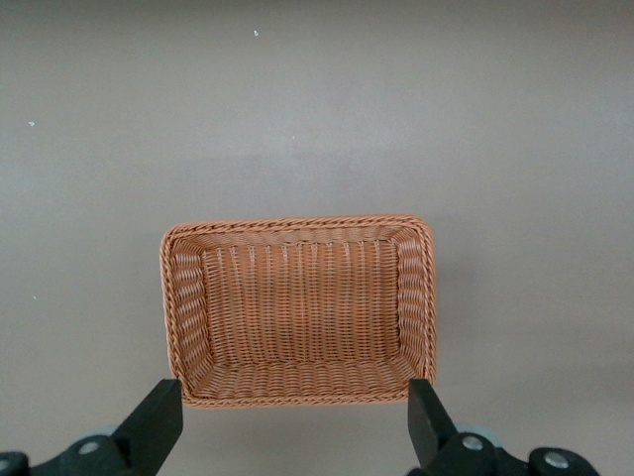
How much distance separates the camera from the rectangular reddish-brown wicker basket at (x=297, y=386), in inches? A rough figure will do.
20
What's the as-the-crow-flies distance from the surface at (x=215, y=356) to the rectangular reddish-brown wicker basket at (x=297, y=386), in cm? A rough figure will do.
13
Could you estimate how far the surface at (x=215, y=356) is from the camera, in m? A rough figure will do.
0.55
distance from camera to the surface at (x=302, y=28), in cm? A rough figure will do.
52
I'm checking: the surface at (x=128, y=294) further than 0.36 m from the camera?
yep
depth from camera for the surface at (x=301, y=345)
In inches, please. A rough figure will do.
22
